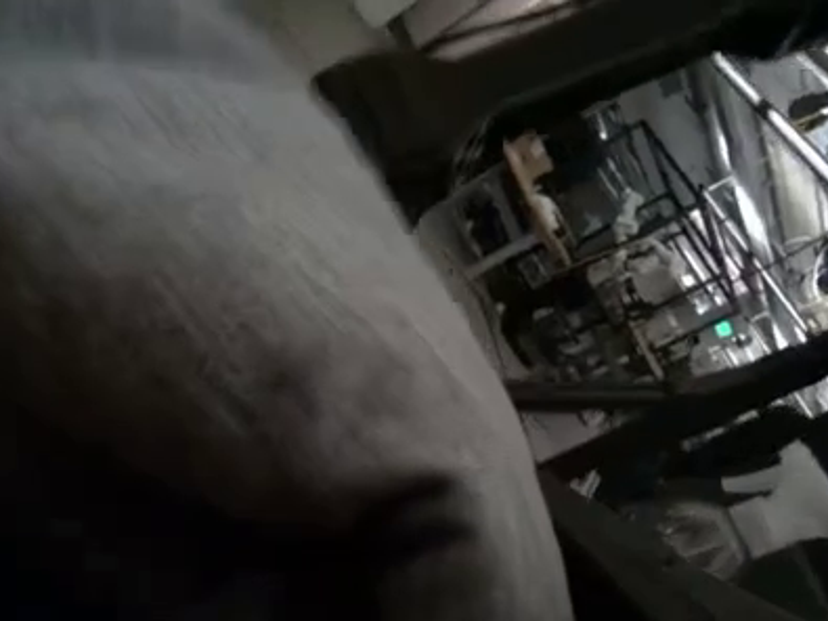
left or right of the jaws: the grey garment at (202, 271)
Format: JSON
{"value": "left"}
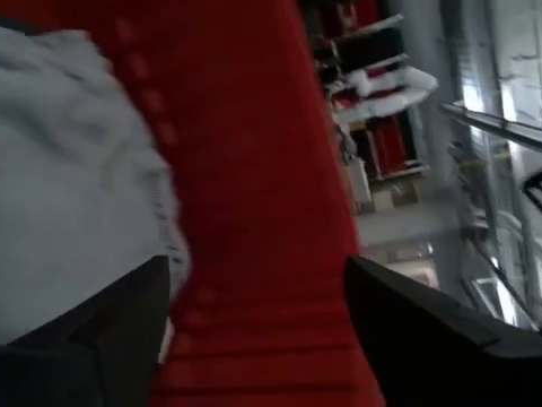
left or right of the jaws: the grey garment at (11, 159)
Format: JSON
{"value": "left"}
